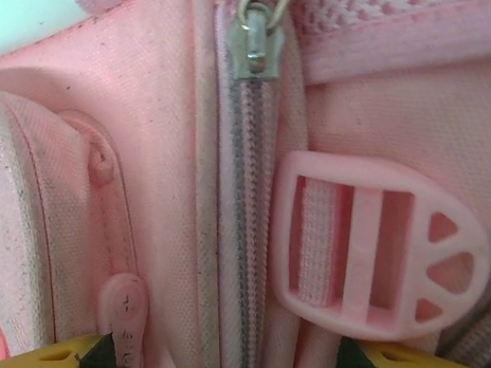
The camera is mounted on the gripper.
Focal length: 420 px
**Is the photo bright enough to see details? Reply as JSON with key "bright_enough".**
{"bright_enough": true}

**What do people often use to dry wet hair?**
A towel or hairdryer

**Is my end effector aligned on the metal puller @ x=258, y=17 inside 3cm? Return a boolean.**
False

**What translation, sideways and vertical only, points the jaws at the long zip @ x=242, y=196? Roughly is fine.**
Right: 0cm, then up: 4cm.

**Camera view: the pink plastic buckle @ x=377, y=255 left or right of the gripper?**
Right.

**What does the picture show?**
A close-up of what looks like a pale pink fabric bag with a zip, a pink plastic buckle and some mesh, with yellow gripper tips at the bottom edge.

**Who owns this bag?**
I can't tell from the photo who owns it.

